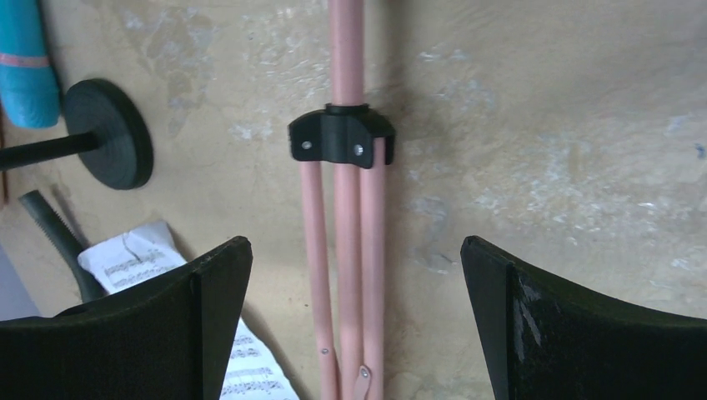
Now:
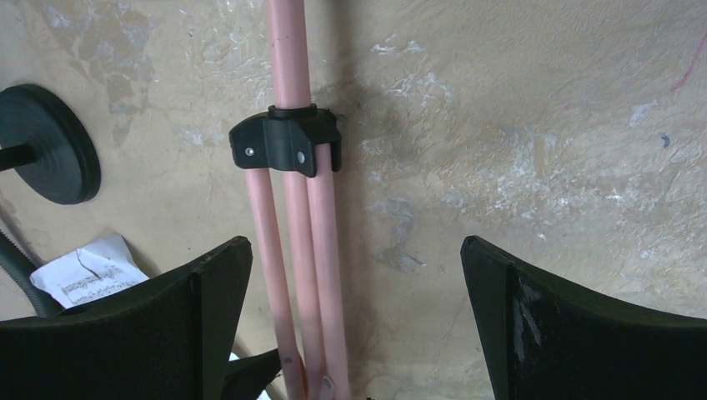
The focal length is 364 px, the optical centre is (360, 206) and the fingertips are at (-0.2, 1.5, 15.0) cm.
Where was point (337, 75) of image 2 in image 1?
[384, 79]
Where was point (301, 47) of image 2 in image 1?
[359, 49]
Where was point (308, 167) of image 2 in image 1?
[364, 159]
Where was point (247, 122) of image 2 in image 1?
[306, 117]
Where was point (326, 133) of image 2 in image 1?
[382, 128]
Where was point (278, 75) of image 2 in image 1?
[336, 74]
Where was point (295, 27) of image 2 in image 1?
[355, 32]
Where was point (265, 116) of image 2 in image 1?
[322, 112]
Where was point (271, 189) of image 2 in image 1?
[321, 181]
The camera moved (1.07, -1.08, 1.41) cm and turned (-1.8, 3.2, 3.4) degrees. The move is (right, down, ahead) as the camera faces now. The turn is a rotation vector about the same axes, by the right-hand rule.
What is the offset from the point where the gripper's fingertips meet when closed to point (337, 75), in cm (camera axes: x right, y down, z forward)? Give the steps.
Same point in image 1: (384, 79)
Lens distortion: small
Without the rotation = (384, 79) rotated by (1.8, -3.2, -3.4) degrees = (356, 66)
Shift in x = 356 - 337 = 19 px
Pixels from centre = 356 - 360 = -4 px
Depth = (focal length * move right - pixels from centre * move ahead) / shift = (364 * 1.07 - (-4) * 1.41) / 19 = (389.48 - (-5.64)) / 19 = 395.12 / 19 = 20.8 cm
Right of the camera = (x - centre x) * depth / focal length = (337 - 360) * 20.8 / 364 = -1.3 cm
Down from the camera = (y - centre y) * depth / focal length = (75 - 206) * 20.8 / 364 = -7.5 cm
From the fingertips = (right, down, depth) - fingertips = (-1.3, -7.5, 20.8) - (-0.2, 1.5, 15.0) = (-1.1, -9.0, 5.8) cm
Between the fingers? no
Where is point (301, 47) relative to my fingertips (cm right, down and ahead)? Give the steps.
Same point in image 1: (359, 49)
Lens distortion: small
Without the rotation = (359, 49) rotated by (1.8, -3.2, -3.4) degrees = (329, 36)
Shift in x = 329 - 301 = 28 px
Pixels from centre = 329 - 360 = -31 px
Depth = (focal length * move right - pixels from centre * move ahead) / shift = (364 * 1.07 - (-31) * 1.41) / 28 = (389.48 - (-43.71)) / 28 = 433.19 / 28 = 15.5 cm
Right of the camera = (x - centre x) * depth / focal length = (301 - 360) * 15.5 / 364 = -2.5 cm
Down from the camera = (y - centre y) * depth / focal length = (47 - 206) * 15.5 / 364 = -6.8 cm
From the fingertips = (right, down, depth) - fingertips = (-2.5, -6.8, 15.5) - (-0.2, 1.5, 15.0) = (-2.3, -8.3, 0.5) cm
Between the fingers? no
